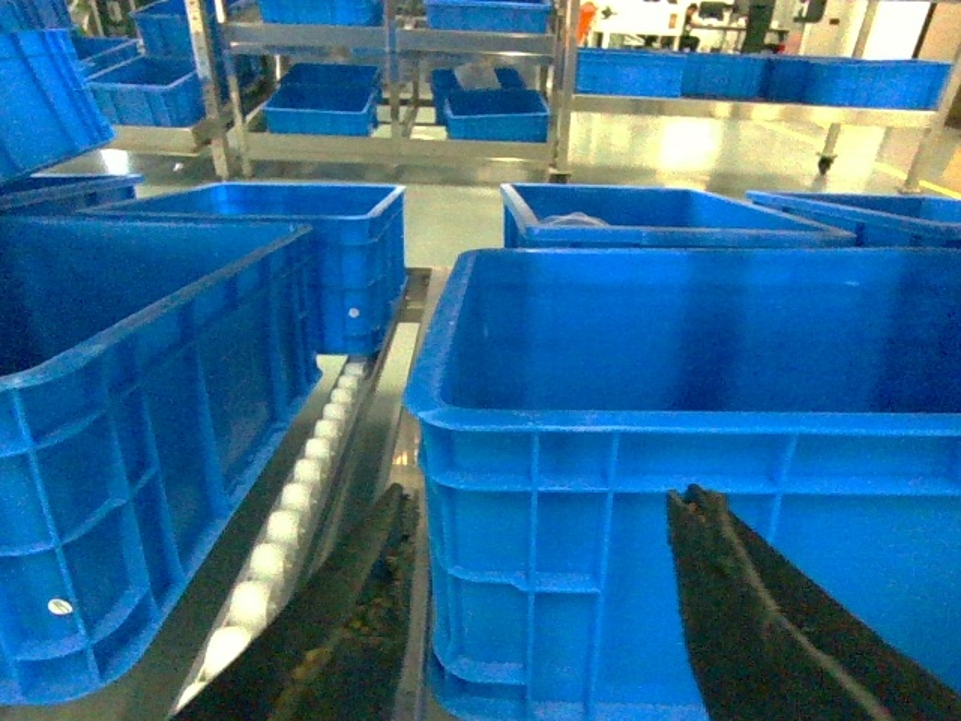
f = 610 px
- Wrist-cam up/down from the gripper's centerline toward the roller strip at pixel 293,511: Down
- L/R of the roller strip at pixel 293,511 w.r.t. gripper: Left
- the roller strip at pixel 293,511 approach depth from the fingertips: 26 centimeters
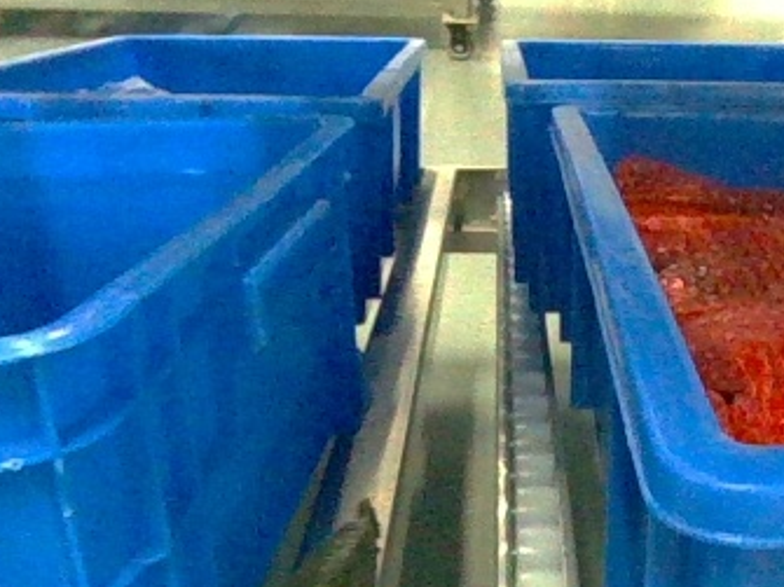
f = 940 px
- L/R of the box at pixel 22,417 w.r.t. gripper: Left
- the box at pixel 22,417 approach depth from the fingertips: 11 centimeters
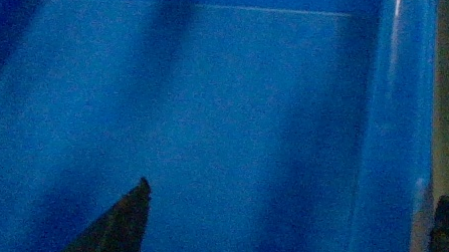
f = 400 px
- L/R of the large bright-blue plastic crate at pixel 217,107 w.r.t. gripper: Left
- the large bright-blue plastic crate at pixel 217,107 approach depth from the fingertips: 19 centimeters
